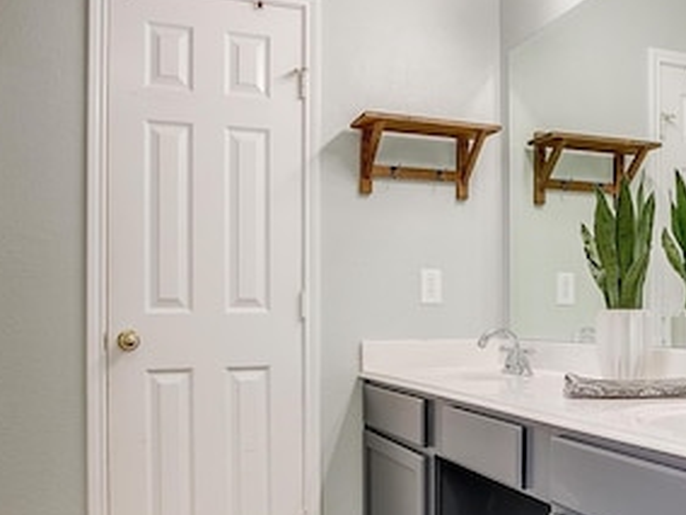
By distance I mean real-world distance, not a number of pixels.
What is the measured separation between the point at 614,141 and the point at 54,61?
5.28ft

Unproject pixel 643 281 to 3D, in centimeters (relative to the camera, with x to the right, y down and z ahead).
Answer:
(75, 6, 190)

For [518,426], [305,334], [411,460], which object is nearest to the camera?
[518,426]

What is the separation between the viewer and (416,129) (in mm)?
2592

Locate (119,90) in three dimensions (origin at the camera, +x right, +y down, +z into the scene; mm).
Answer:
(-644, -480, 2460)

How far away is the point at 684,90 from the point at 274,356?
1.42m

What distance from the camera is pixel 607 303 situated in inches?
72.0

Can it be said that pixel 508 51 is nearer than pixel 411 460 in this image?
No

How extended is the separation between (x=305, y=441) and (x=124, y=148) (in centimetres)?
105

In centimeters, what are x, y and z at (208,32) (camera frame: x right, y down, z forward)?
(-40, -68, 255)

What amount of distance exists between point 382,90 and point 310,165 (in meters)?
0.37

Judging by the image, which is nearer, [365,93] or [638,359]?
[638,359]

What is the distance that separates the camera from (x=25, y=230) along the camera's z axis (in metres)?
2.36

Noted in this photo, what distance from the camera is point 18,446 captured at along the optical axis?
2310mm

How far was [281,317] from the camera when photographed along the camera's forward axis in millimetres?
2538

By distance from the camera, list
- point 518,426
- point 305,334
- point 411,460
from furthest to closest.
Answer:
point 305,334, point 411,460, point 518,426

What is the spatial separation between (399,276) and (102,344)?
954 mm

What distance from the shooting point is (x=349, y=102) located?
2.66 meters

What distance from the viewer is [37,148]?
7.83 feet

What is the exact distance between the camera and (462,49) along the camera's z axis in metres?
2.80

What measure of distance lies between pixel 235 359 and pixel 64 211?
0.65 metres

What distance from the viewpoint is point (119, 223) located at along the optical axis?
242cm

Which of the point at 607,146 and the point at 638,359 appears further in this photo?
the point at 607,146
